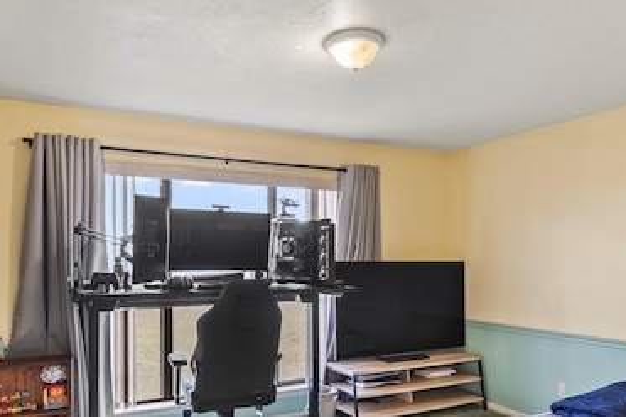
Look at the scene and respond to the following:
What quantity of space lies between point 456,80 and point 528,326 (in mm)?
2211

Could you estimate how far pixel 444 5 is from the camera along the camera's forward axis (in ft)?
7.06

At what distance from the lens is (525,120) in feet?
12.7

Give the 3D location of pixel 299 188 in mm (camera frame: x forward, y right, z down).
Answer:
(4184, -122, -153)

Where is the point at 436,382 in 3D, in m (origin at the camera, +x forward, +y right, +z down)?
(4.05, 1.04, 1.49)

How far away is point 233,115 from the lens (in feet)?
11.9

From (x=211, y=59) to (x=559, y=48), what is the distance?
1748 millimetres

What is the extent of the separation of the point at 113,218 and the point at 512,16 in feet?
8.89

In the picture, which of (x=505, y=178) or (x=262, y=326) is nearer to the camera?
(x=262, y=326)

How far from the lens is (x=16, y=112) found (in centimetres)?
321

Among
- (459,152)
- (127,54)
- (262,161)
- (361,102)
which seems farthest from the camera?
(459,152)

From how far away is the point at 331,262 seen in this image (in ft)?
11.5

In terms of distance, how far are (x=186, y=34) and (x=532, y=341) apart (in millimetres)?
3430

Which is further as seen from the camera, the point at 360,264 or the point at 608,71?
the point at 360,264

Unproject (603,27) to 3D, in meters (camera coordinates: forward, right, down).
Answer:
(2.36, 1.30, -0.79)

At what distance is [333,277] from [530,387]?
1917 millimetres

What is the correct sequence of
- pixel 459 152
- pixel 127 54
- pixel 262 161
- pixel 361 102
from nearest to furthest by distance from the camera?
pixel 127 54 → pixel 361 102 → pixel 262 161 → pixel 459 152

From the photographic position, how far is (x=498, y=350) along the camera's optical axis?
4.23 m

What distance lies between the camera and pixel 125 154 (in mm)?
3511

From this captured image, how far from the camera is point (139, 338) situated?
351cm

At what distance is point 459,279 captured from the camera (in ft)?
14.8

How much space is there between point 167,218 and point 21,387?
1.42 meters

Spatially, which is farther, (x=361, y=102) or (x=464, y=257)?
(x=464, y=257)
